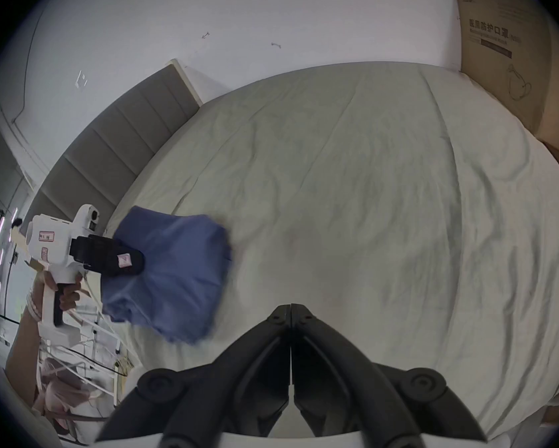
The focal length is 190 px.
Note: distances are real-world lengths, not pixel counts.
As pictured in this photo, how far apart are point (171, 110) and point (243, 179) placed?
2.885 ft

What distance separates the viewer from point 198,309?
0.664 ft

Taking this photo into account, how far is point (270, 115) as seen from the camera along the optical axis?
45.2 centimetres

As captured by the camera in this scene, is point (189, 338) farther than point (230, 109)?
No

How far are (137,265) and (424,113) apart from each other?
1.948 ft

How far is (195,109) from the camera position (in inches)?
37.05

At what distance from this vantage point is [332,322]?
158 millimetres

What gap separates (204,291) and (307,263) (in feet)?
0.43

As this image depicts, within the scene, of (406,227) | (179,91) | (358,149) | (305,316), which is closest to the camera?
(305,316)

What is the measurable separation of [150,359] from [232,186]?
32.1 cm

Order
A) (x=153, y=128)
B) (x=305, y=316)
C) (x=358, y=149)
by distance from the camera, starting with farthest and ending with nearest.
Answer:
(x=153, y=128)
(x=358, y=149)
(x=305, y=316)

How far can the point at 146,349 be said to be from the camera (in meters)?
0.21

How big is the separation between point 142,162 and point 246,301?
0.86 m

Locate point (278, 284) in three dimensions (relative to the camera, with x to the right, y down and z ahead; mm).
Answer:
(-1, 66, 198)

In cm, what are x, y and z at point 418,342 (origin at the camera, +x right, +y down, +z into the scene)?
(12.4, 10.6, 11.6)

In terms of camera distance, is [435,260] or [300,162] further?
[300,162]

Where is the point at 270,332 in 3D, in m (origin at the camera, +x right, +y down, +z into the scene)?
(-0.004, 0.046, 0.072)

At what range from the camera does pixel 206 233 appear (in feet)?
0.79

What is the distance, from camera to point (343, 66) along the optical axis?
23.16 inches

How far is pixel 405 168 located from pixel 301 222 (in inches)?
6.55

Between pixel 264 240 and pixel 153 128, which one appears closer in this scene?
pixel 264 240

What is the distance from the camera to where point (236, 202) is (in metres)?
0.30

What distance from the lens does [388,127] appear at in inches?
10.94
